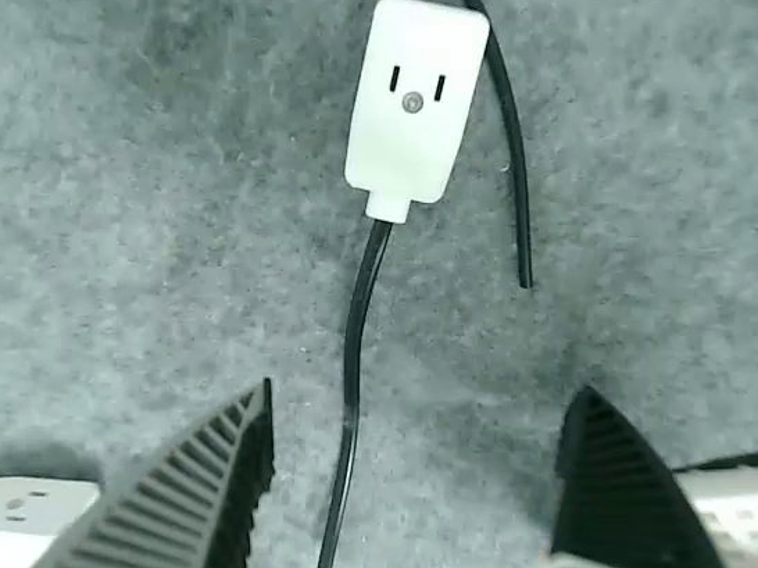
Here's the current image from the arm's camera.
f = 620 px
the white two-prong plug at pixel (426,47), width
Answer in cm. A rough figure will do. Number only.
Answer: 3
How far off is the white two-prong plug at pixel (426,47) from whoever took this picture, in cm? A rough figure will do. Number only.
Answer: 16
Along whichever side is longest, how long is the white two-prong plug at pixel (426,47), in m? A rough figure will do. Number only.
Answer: 0.06
